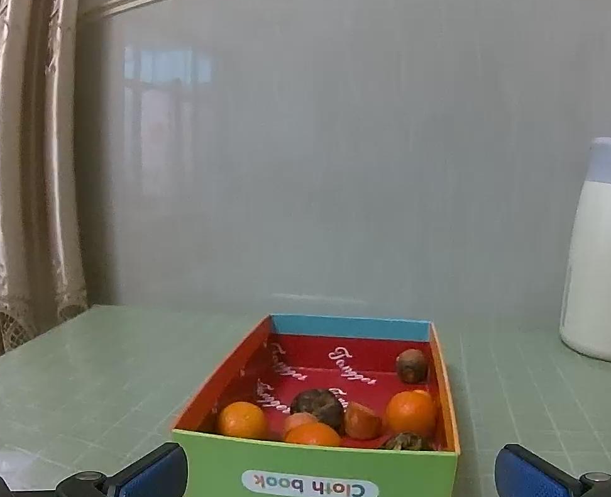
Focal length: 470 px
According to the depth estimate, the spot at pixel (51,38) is 68 cm from the camera.
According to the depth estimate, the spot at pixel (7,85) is 64 cm from the camera.
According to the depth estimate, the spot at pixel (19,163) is 69 cm from the camera.
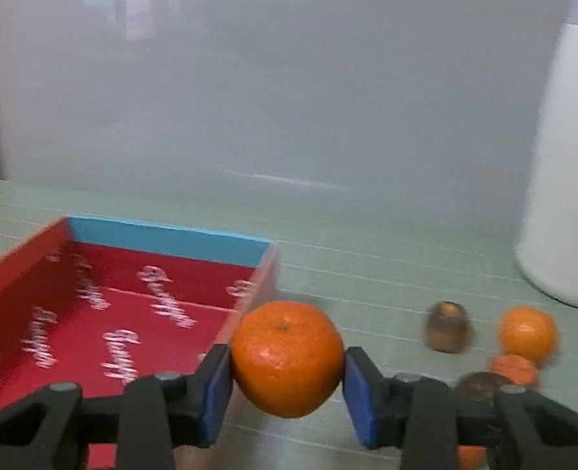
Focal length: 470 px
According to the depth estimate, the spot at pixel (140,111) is 54 cm from the camera.
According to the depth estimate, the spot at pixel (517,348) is 26 cm from the camera.
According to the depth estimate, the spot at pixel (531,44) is 38 cm from the camera.
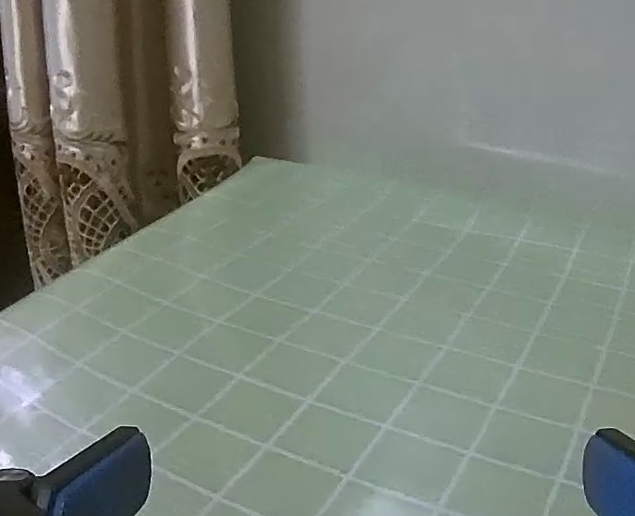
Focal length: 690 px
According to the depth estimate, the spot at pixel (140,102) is 60 cm from the camera.
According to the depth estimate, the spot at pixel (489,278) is 40 cm from the camera.
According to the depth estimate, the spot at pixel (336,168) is 58 cm from the camera.
